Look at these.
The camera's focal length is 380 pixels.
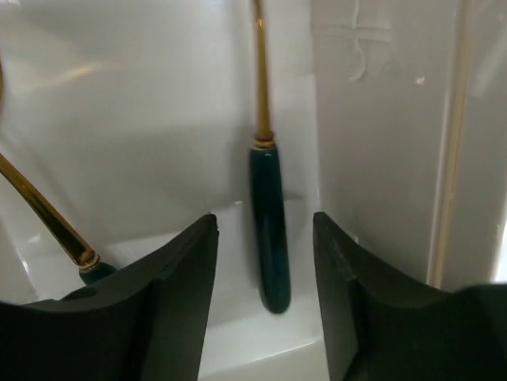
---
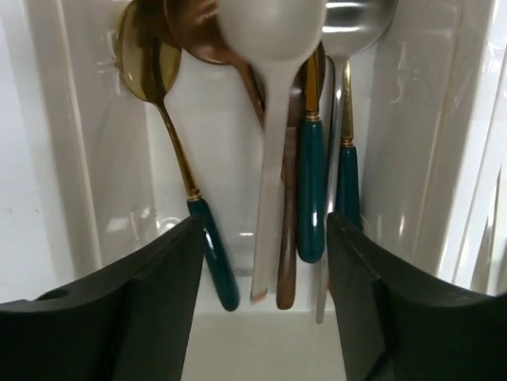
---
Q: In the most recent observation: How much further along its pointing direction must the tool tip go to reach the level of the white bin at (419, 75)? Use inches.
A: 1.8
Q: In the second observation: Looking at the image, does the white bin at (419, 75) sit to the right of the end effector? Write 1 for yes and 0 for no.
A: 1
